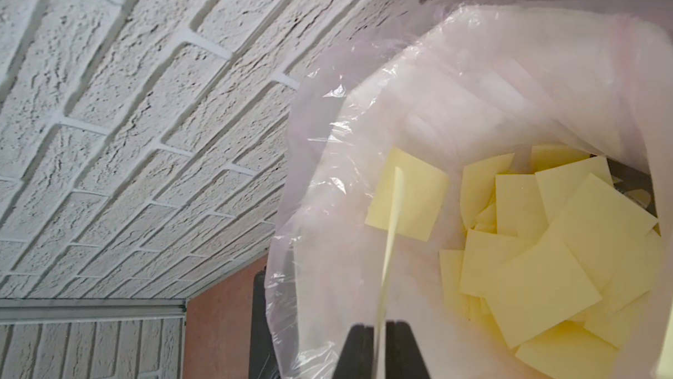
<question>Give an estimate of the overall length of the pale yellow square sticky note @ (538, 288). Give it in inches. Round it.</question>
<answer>I'd put the pale yellow square sticky note @ (538, 288) at 3 in.</answer>
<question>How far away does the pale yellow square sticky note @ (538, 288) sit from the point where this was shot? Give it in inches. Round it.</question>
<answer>It's about 11 in away.</answer>
